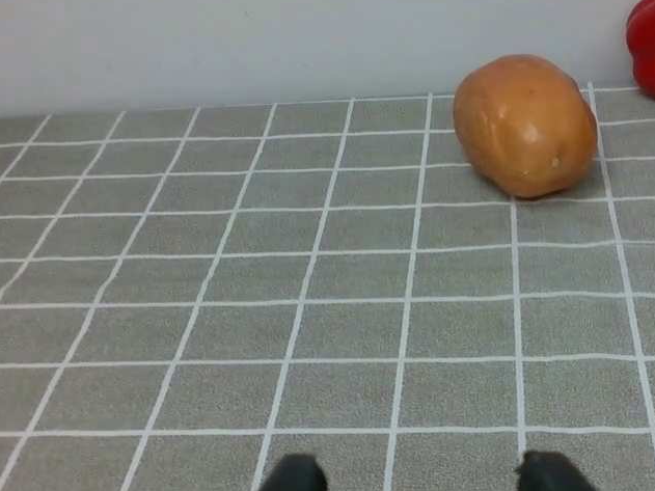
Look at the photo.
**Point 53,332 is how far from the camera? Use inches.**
15.8

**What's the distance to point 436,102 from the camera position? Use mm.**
547

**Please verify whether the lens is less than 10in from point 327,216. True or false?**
false

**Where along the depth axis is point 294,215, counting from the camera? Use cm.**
45.9

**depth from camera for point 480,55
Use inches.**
21.9

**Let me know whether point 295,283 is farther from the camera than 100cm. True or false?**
false

